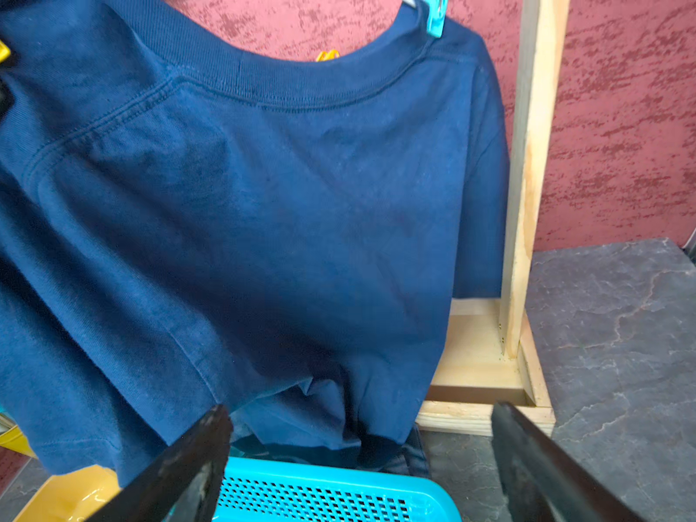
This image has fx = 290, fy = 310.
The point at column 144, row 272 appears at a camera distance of 20 centimetres.
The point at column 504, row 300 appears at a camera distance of 37 centimetres.
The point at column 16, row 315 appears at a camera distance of 19 centimetres.
